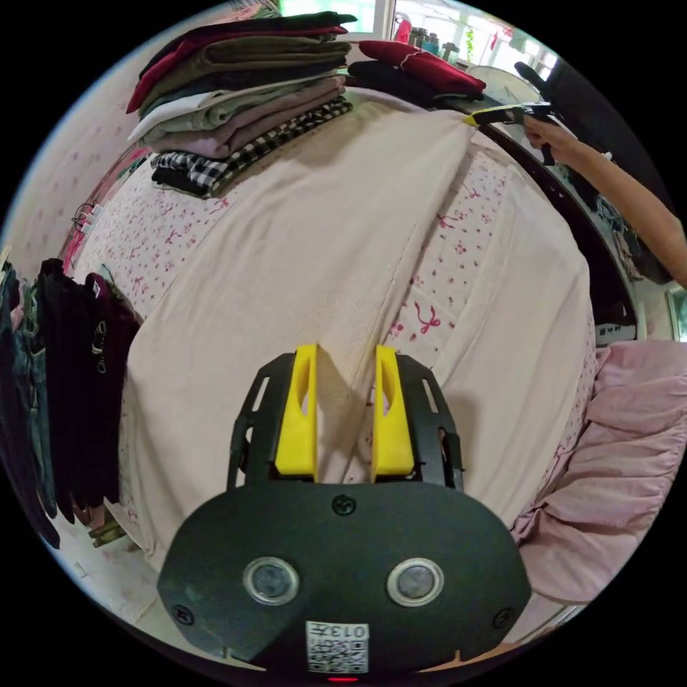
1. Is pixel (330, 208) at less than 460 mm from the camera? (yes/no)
yes
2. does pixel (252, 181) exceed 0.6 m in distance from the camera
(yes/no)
no
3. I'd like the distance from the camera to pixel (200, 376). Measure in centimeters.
~20.5 cm
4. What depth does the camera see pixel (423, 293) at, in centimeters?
~21.5 cm
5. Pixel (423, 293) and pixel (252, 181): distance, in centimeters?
~31.9 cm
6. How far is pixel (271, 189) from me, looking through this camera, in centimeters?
~23.5 cm
